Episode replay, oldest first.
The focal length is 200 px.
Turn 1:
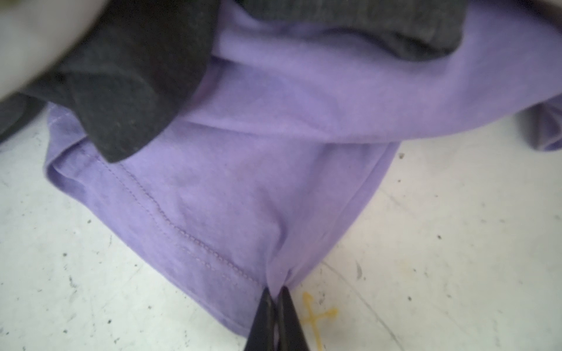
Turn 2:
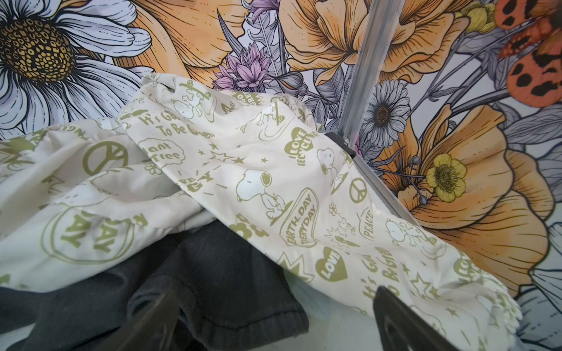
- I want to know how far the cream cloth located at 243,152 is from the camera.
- Measured from the camera, the cream cloth located at 243,152 is 212 mm away.
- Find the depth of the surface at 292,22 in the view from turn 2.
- In camera coordinates, the surface at 292,22 in the view from turn 2 has a depth of 348 mm.
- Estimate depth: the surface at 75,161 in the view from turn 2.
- From the lens, the surface at 75,161 in the view from turn 2 is about 133 mm away.
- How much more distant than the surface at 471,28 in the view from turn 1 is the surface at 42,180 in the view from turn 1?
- The camera's distance to the surface at 42,180 in the view from turn 1 is greater than its distance to the surface at 471,28 in the view from turn 1 by 44 mm.
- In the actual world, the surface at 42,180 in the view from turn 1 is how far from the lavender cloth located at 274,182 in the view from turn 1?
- Measured in 3D, the distance from the surface at 42,180 in the view from turn 1 to the lavender cloth located at 274,182 in the view from turn 1 is 135 mm.
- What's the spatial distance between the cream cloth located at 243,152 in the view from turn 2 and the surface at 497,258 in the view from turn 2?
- distance from the cream cloth located at 243,152 in the view from turn 2 to the surface at 497,258 in the view from turn 2 is roughly 322 mm
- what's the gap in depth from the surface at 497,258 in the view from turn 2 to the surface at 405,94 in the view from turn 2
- The depth of the surface at 405,94 in the view from turn 2 exceeds that of the surface at 497,258 in the view from turn 2 by 104 mm.
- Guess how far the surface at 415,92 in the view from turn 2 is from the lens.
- The estimated depth of the surface at 415,92 in the view from turn 2 from the camera is 323 mm.
